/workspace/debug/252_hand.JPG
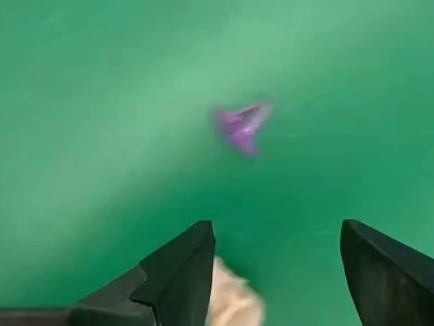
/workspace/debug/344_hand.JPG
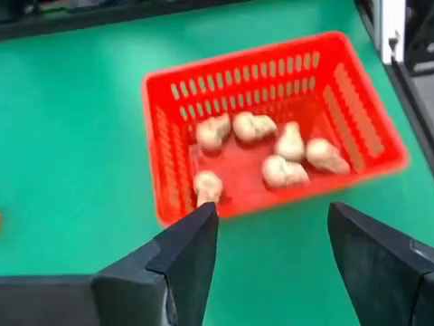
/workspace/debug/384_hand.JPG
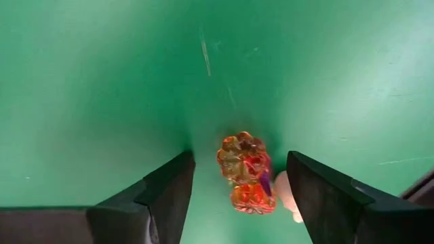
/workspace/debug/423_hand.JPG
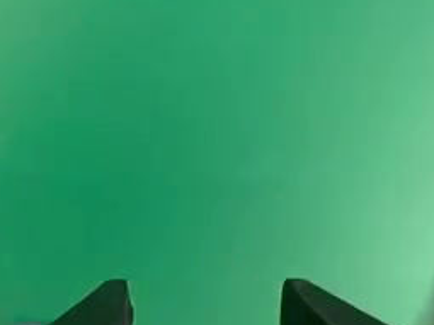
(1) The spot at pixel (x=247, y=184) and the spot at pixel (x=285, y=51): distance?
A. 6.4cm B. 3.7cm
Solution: B
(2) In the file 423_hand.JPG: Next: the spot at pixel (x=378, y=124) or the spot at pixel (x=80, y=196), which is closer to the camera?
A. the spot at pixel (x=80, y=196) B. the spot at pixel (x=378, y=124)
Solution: A
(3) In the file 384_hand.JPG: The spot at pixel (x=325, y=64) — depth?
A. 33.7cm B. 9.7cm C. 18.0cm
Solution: B
